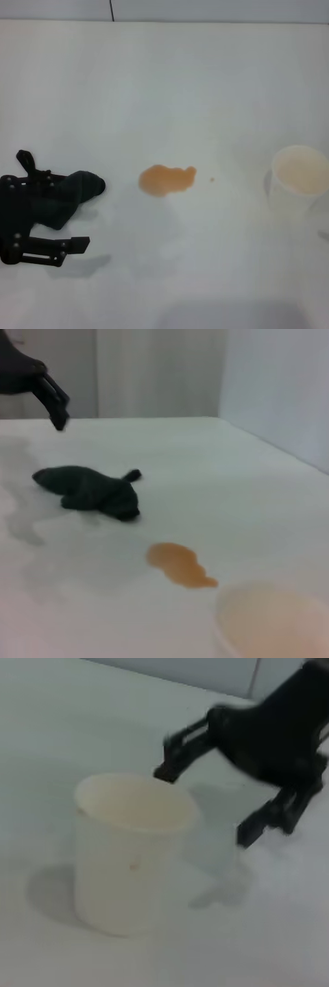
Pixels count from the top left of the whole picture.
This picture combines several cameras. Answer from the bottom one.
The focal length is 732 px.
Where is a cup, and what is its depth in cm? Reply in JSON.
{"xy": [133, 853], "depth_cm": 40.7}
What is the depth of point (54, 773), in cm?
63.5
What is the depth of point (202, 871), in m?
0.529
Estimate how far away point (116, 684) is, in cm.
87.6
